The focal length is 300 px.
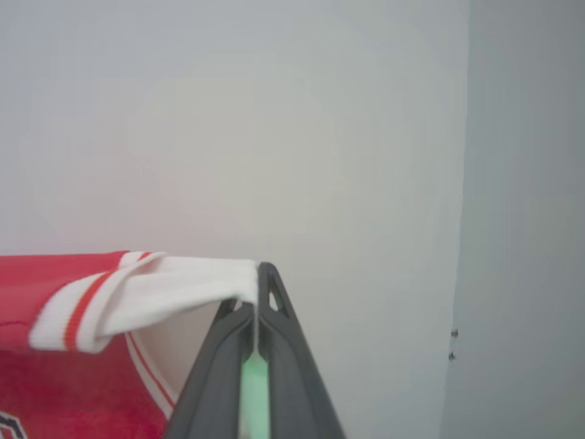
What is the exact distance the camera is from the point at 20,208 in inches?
10.05

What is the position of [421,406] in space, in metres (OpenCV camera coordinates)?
(0.152, 0.223, 0.377)

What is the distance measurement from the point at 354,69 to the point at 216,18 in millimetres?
131

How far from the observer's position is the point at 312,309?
33.0 cm

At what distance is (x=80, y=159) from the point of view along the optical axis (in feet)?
0.846

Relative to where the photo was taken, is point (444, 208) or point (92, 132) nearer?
point (92, 132)

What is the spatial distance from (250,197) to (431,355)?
27.2 centimetres

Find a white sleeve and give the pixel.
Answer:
(168, 293)

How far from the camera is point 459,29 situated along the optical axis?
0.939 ft

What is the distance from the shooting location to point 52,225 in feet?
0.866

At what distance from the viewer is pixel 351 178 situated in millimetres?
302

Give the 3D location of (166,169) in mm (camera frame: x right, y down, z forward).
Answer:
(-120, -47, 275)

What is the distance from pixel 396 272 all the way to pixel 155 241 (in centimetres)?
25.0

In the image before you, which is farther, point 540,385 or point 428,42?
point 540,385

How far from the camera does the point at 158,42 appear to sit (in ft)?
0.819

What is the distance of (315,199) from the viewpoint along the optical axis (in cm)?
30.2

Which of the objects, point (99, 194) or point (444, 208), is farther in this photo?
point (444, 208)

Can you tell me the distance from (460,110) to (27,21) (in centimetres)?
39.9
